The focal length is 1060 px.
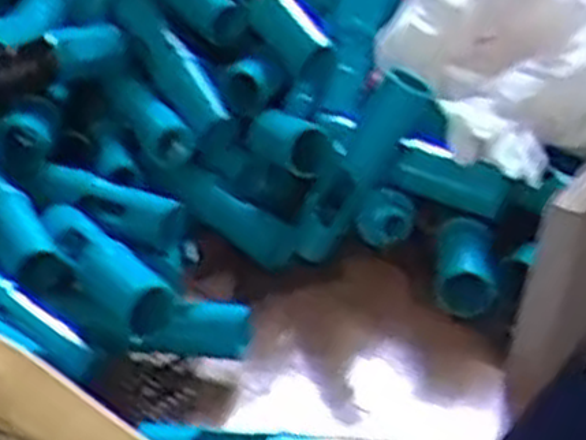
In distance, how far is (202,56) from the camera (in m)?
0.692

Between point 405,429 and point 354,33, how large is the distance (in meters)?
0.245

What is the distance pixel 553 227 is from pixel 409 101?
0.129 meters

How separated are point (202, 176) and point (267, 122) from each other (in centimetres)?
5.0

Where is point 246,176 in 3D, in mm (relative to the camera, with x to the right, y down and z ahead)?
(-29, -27, 668)

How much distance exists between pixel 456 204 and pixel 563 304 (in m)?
0.098

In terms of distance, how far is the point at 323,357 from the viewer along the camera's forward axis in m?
0.628

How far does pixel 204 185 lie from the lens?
0.640 meters

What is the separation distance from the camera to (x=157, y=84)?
0.668 m

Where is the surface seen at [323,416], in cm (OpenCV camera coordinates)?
(1.8, 11.8, 63.9)

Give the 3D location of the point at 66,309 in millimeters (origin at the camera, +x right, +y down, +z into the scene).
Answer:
(-124, 49, 569)

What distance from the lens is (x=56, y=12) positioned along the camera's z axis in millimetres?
690

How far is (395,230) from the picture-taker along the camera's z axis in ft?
2.065

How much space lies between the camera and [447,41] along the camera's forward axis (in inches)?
26.05

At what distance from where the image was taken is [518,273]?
598mm

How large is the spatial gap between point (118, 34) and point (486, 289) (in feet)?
0.906

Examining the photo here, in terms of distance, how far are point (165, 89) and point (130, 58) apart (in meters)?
0.033

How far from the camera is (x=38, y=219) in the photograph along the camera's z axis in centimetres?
58.2
